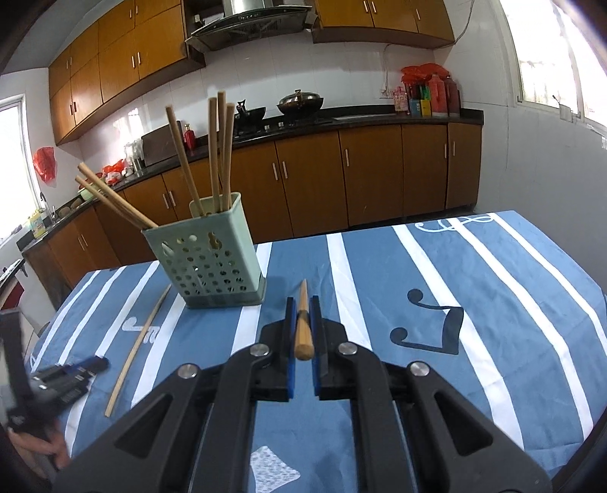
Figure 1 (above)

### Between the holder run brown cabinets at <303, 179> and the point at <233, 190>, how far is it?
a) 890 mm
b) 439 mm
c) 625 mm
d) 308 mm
b) 439 mm

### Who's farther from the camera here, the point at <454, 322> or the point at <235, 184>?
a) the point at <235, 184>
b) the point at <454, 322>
a) the point at <235, 184>

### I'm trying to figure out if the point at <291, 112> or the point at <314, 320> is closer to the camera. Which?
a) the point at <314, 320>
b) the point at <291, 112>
a) the point at <314, 320>

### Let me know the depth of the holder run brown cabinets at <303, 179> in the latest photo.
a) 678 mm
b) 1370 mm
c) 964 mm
b) 1370 mm

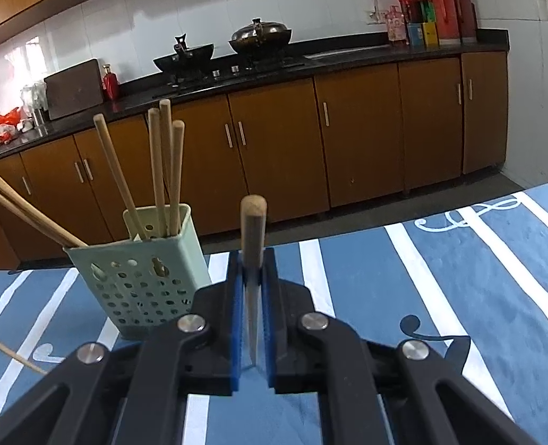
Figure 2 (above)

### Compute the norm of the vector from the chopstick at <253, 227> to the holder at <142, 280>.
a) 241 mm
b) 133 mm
a) 241 mm

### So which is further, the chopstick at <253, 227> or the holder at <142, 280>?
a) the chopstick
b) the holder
b) the holder

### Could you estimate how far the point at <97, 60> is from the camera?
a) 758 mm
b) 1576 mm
b) 1576 mm

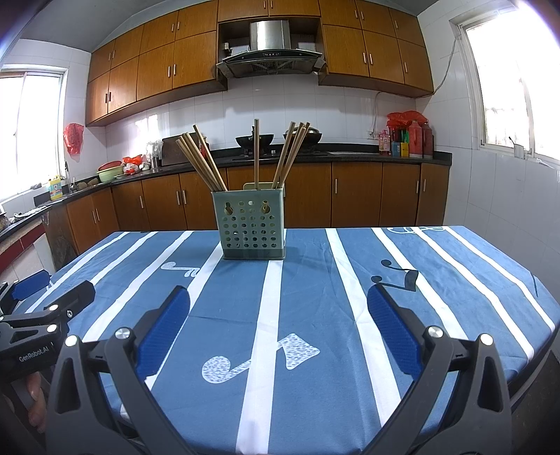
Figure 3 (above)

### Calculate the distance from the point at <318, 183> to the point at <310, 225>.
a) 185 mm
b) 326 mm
b) 326 mm

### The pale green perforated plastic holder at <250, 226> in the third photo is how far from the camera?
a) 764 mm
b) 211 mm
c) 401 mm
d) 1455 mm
c) 401 mm

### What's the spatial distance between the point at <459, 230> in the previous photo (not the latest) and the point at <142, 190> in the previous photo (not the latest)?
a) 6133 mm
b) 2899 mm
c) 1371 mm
c) 1371 mm

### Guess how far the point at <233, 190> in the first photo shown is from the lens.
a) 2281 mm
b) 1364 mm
b) 1364 mm

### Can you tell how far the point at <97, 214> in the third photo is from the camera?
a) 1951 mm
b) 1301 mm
b) 1301 mm

